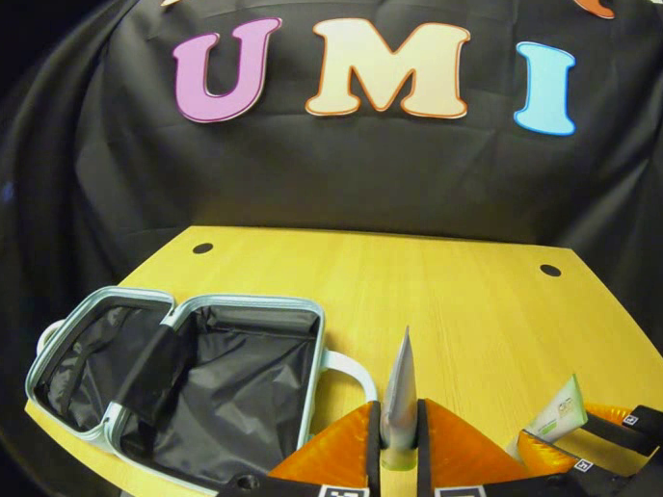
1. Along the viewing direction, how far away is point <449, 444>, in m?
approx. 0.082 m
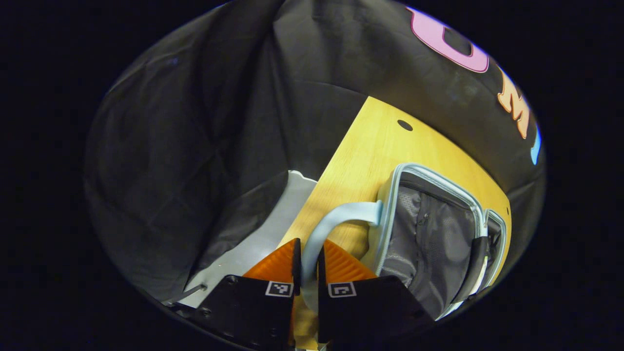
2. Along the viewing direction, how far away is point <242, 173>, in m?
approx. 0.622 m
